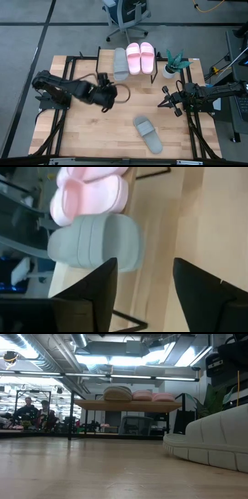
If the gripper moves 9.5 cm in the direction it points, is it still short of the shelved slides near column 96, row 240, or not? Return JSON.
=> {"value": true}
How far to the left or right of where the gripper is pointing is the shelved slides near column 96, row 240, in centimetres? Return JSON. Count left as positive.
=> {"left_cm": 6.0}
